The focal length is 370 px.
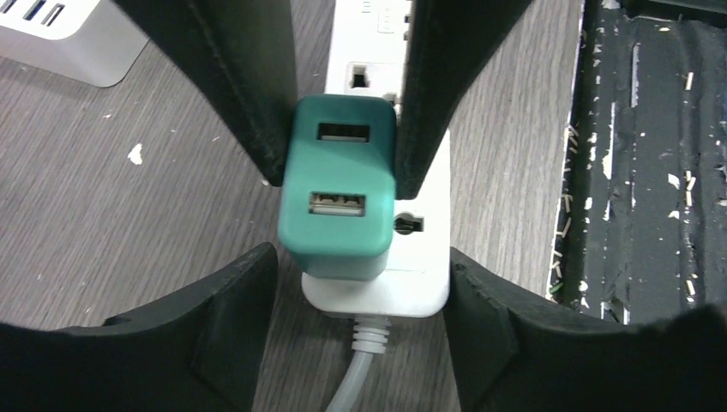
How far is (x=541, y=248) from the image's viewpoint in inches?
6.08

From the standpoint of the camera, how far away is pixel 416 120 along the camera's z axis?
67 mm

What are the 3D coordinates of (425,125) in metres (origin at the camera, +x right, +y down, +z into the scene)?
(0.011, -0.015, 0.068)

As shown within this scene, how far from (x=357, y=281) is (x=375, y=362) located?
0.043m

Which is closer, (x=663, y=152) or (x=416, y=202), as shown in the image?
(x=416, y=202)

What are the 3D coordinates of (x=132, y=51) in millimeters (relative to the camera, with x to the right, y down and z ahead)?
(-115, -78, 183)

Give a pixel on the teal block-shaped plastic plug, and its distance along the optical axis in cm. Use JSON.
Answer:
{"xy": [339, 197], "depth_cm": 8.3}

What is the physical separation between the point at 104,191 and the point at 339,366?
12.8 centimetres

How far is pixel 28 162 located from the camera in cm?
16.9

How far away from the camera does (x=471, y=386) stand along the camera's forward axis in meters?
0.106

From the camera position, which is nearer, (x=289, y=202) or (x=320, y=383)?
(x=289, y=202)

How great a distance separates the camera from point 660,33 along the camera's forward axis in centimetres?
18.8

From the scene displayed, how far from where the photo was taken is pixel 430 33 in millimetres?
50

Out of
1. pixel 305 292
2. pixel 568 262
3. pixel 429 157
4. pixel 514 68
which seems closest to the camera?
pixel 429 157

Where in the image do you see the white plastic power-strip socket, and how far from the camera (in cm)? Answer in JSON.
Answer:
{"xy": [418, 287], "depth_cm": 11.8}

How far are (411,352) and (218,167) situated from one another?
115mm

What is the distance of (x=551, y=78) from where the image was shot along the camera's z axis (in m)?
0.181

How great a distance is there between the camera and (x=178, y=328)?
70 mm

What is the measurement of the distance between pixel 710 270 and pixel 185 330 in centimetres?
19.2
